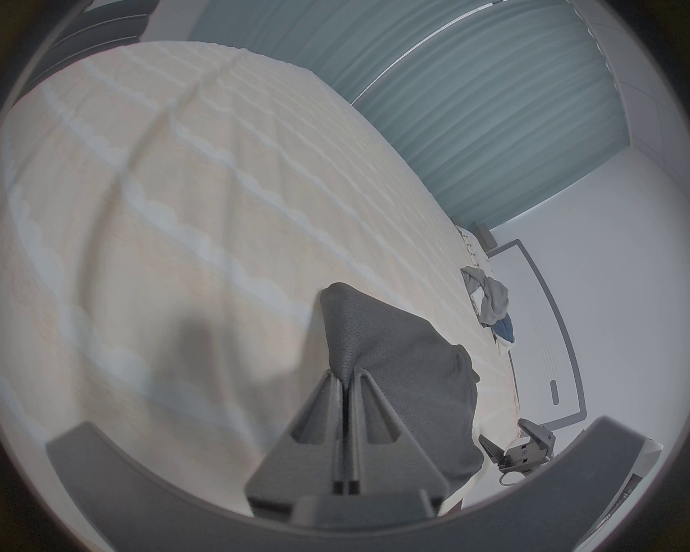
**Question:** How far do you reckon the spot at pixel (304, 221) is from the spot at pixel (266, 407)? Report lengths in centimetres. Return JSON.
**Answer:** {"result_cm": 14.5}

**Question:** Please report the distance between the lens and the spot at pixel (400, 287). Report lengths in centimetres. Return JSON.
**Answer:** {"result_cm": 23.5}

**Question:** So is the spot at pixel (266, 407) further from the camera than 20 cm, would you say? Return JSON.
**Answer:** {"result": false}

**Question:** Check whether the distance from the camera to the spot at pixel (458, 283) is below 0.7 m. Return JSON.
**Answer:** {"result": true}

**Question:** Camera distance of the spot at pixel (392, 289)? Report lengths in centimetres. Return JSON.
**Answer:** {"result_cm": 22.0}

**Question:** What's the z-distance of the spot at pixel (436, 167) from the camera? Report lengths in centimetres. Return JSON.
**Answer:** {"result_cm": 124.4}

